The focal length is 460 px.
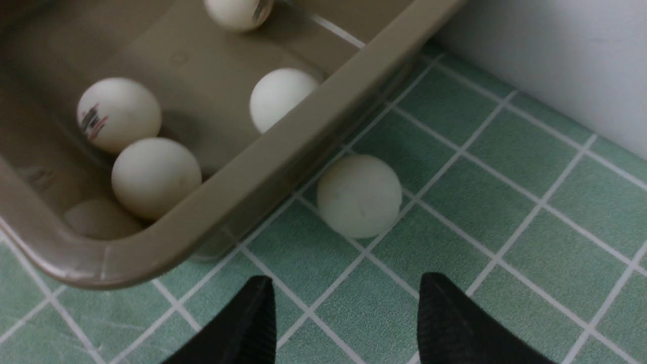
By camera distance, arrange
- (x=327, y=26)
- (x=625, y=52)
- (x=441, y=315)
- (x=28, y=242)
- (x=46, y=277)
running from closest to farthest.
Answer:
1. (x=441, y=315)
2. (x=28, y=242)
3. (x=625, y=52)
4. (x=46, y=277)
5. (x=327, y=26)

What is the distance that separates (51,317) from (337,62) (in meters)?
0.215

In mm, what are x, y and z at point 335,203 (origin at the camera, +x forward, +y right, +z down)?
(215, 1, 6)

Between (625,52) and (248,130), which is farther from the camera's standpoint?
(248,130)

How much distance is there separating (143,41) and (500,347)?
0.322 m

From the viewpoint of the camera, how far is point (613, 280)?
226mm

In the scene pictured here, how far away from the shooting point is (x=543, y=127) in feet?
0.900

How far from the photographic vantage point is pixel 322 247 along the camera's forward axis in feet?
0.786

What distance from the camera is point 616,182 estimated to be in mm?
256

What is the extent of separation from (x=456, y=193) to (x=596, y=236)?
7.3cm

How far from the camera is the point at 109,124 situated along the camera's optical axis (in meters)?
0.243

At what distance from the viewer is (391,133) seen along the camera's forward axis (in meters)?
0.279

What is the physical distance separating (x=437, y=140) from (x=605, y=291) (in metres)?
0.118

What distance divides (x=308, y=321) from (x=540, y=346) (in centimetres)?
10.7

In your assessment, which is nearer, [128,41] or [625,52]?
[625,52]

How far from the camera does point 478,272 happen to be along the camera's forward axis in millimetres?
230

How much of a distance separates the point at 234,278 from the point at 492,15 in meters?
0.188

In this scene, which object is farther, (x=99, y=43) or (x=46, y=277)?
(x=99, y=43)

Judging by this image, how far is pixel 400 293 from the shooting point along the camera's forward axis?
0.740ft

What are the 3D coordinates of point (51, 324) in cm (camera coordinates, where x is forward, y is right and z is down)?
(22.1, -13.6, 6.5)

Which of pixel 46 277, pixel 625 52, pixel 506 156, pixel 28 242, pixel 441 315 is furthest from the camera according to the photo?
pixel 506 156

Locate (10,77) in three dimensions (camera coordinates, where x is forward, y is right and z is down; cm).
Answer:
(30.7, -21.6, -7.6)

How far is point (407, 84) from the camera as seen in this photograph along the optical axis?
0.300m
